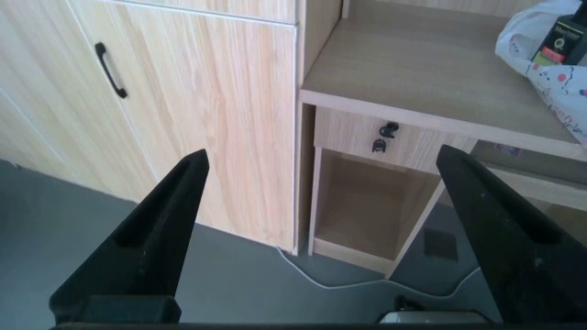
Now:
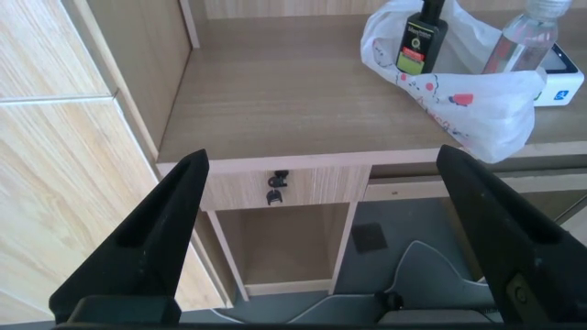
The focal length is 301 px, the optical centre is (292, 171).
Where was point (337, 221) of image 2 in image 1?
[420, 202]
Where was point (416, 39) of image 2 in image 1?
[561, 40]
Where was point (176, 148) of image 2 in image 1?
[317, 83]
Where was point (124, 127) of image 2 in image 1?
[291, 52]
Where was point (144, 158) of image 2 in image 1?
[294, 82]
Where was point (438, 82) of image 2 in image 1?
[573, 73]
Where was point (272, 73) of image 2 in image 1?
[405, 49]
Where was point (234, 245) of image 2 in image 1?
[320, 195]
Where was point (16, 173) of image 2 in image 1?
[207, 73]
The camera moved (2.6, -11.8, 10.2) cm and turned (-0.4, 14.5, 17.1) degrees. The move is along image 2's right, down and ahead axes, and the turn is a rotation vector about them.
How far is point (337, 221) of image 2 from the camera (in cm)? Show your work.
Match in image 1: (420, 202)
Lens distortion: small
Without the rotation = (420, 202) rotated by (0.4, -14.5, -17.1) degrees = (341, 172)
Parallax in y = 172 - 221 = -49 px
Pixels from centre = 172 - 171 = 1 px
Depth = (focal length · move down - pixels from centre · move ahead) / parallax = (301 · (-11.8) - 1 · 10.2) / (-49) = (-3551.8 - 10.2) / (-49) = -3562 / (-49) = 72.7 cm
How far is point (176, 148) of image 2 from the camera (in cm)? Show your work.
Match in image 1: (317, 83)
Lens distortion: small
Without the rotation = (317, 83) rotated by (0.4, -14.5, -17.1) degrees = (213, 87)
Parallax in y = 87 - 148 = -61 px
Pixels from centre = 87 - 171 = -84 px
Depth = (focal length · move down - pixels from centre · move ahead) / parallax = (301 · (-11.8) - (-84) · 10.2) / (-61) = (-3551.8 - (-856.8)) / (-61) = -2695 / (-61) = 44.2 cm
